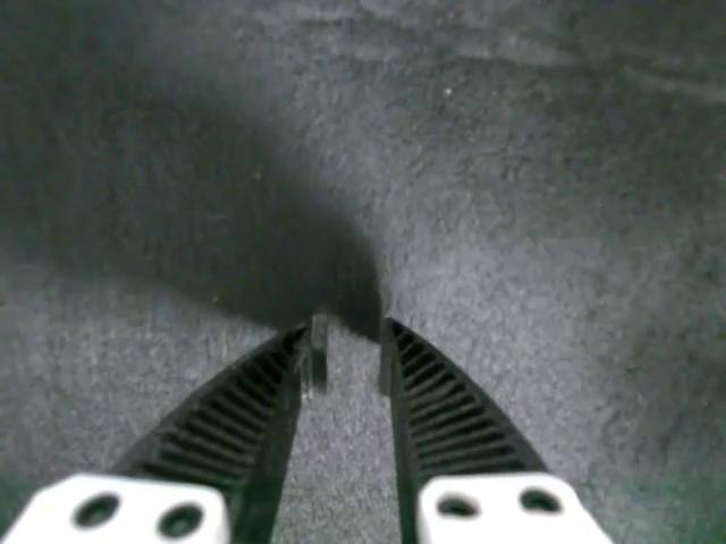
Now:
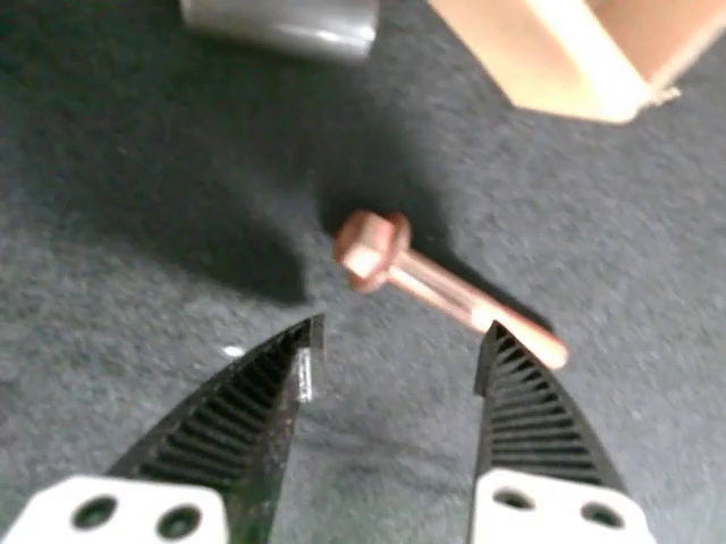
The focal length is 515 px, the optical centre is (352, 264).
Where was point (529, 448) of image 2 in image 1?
on the gripper
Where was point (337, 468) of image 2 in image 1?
out of view
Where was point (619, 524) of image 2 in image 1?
on the gripper
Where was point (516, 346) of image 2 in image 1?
on the gripper
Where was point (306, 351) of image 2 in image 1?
moved
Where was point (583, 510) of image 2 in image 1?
on the gripper
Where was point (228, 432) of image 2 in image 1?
on the gripper
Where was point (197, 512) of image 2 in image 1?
on the gripper
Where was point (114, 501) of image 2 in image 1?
on the gripper
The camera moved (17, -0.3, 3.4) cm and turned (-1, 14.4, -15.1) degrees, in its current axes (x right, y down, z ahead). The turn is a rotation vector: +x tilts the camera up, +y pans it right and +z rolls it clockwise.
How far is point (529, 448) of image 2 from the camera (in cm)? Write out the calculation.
Match in image 1: it moves with the camera, so can't triangulate
Depth by eye ≈ 9.1 cm
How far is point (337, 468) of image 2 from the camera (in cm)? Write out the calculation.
Match in image 1: out of view, so can't triangulate
Depth by eye ≈ 14.4 cm
